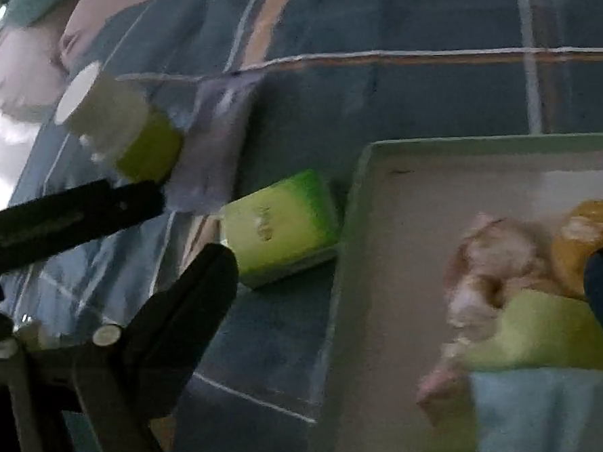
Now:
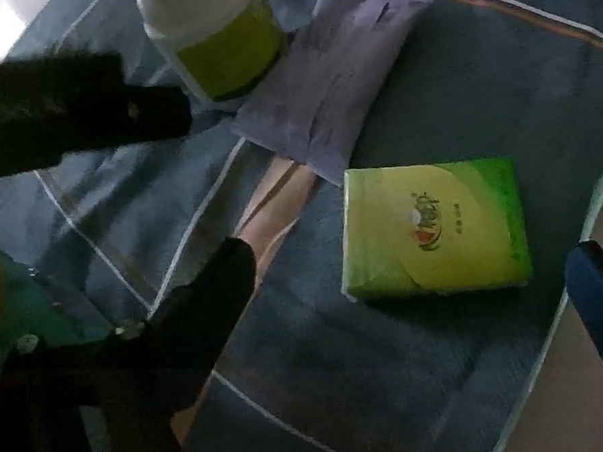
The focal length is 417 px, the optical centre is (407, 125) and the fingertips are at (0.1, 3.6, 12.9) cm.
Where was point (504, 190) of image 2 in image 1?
[309, 188]
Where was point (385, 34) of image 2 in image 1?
[235, 112]
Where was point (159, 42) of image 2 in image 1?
[103, 162]
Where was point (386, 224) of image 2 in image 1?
[245, 233]
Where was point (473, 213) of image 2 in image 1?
[290, 209]
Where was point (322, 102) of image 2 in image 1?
[205, 171]
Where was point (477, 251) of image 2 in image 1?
[294, 232]
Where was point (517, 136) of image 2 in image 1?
[329, 149]
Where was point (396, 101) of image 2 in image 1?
[254, 153]
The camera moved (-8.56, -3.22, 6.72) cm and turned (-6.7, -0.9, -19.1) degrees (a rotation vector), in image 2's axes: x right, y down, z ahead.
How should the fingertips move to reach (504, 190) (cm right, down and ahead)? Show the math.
In image 1: (309, 188)
Lens distortion: small
Without the rotation = (309, 188) rotated by (6.7, 0.9, 19.1) degrees = (309, 106)
Shift in x = 309 - 504 = -195 px
Pixels from centre = 309 - 407 = -98 px
Depth = (focal length · move right - pixels from centre · move ahead) / shift = (417 · (-8.56) - (-98) · 6.72) / (-195) = (-3569.52 - (-658.56)) / (-195) = -2910.96 / (-195) = 14.9 cm
Right of the camera ≈ 3.6 cm
Down from the camera ≈ 2.4 cm
Offset = (right, down, depth) - fingertips = (3.6, 2.4, 14.9) - (0.1, 3.6, 12.9) = (3.5, -1.2, 2.0) cm
Between the fingers? no
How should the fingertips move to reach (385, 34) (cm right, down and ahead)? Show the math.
In image 1: (235, 112)
Lens distortion: too large to triangulate
Estimated depth ≈ 18.9 cm
Right of the camera = (x - centre x) · depth / focal length = (385 - 407) · 18.9 / 417 = -1.0 cm
Down from the camera = (y - centre y) · depth / focal length = (34 - 125) · 18.9 / 417 = -4.1 cm
Offset = (right, down, depth) - fingertips = (-1.0, -4.1, 18.9) - (0.1, 3.6, 12.9) = (-1.1, -7.7, 6.0) cm
Between the fingers? no
